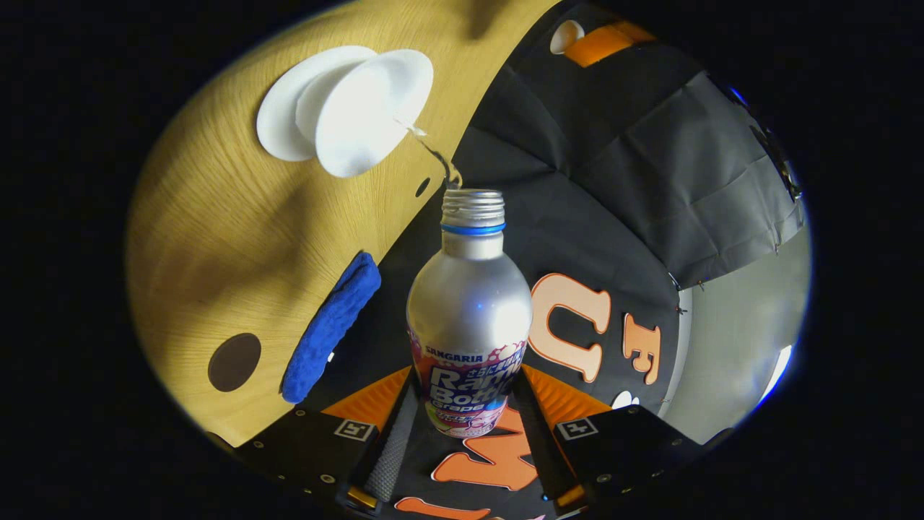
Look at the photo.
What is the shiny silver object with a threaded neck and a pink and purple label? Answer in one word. Bottle
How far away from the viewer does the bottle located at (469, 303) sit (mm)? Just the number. 91
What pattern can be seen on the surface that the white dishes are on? It has a light wood grain pattern.
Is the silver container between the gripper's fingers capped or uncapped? Uncapped
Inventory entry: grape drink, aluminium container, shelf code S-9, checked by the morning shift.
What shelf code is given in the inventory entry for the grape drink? S-9
